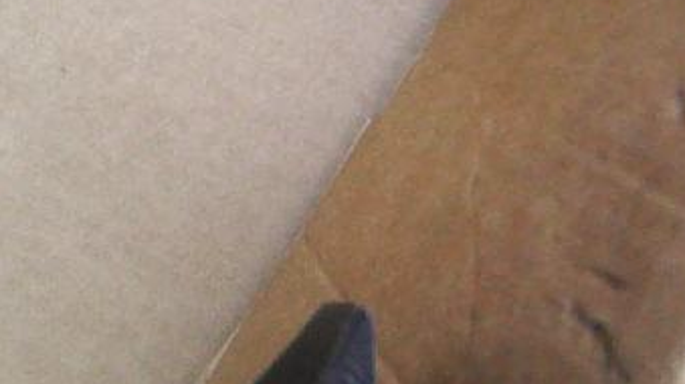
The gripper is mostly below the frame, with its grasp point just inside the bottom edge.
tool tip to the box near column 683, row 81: 4.4 centimetres
